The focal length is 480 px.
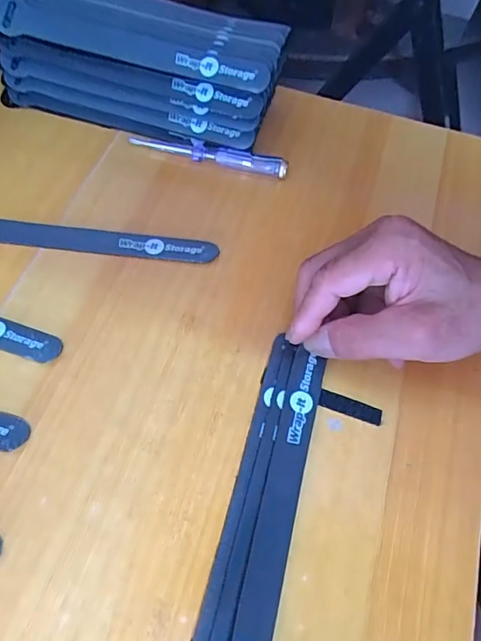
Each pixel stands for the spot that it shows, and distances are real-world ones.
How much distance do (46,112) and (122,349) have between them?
0.722 ft

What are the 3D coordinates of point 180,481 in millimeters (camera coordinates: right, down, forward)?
(-32, 85, 255)

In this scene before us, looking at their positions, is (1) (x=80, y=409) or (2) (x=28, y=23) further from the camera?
(2) (x=28, y=23)

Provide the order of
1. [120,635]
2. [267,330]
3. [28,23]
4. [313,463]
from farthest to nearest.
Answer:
[28,23], [267,330], [313,463], [120,635]

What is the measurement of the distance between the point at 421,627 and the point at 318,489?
0.076 m

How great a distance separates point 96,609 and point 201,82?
321 millimetres

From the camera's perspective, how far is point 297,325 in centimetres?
27.4

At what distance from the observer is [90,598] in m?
0.226

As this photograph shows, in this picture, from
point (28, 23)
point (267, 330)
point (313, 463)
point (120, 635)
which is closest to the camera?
point (120, 635)

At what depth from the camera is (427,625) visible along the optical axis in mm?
232

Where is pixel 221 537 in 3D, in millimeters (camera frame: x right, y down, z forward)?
(-10, 109, 244)

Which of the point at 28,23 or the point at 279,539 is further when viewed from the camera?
the point at 28,23

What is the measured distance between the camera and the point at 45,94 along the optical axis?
1.209 ft

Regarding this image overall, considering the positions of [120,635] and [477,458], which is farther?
[477,458]

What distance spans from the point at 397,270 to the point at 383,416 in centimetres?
8.7

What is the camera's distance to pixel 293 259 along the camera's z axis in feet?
1.092

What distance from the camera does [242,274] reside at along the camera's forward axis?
321mm

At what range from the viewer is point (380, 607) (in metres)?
0.234

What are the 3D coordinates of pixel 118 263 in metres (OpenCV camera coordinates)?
(-0.081, -0.038, 0.318)

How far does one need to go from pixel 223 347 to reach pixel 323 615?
0.486 ft

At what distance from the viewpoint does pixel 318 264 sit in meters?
0.280

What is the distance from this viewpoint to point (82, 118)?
1.242 feet

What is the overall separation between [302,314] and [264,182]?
139 millimetres
